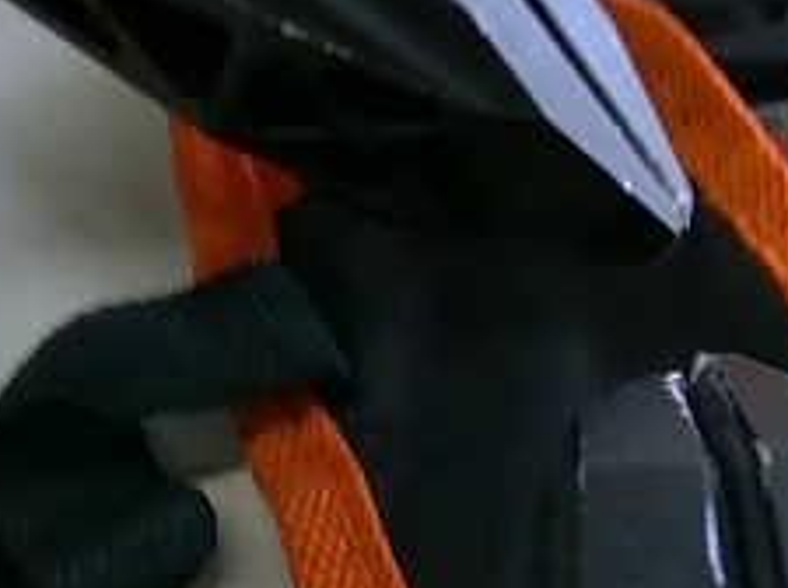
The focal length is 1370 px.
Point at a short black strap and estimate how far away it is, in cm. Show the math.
Location: (64, 540)
Opposite edges: (6, 392), (216, 543)
Span in the image = √((216 − 6)² + (543 − 392)²) = 259 px
Actual span ≈ 2.6 cm
Depth = focal length × actual span / span in the image = 1370 × 2.6 / 259 = 13.8 cm
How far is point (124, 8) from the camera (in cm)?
12.7
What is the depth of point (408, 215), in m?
0.138
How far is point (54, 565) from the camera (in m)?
0.126
